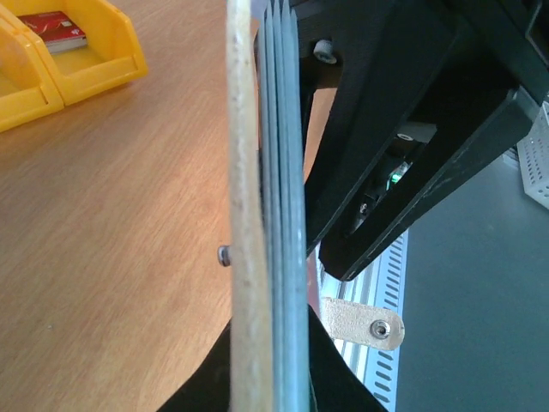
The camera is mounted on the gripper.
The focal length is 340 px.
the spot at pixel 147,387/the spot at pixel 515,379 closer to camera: spot at pixel 147,387
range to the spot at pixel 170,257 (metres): 0.348
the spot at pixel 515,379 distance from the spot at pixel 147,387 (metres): 0.444
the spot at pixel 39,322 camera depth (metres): 0.277
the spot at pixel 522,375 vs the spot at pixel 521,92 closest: spot at pixel 521,92
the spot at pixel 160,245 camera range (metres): 0.351
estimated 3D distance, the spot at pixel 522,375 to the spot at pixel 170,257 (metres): 0.470
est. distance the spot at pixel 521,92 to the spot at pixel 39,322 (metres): 0.347
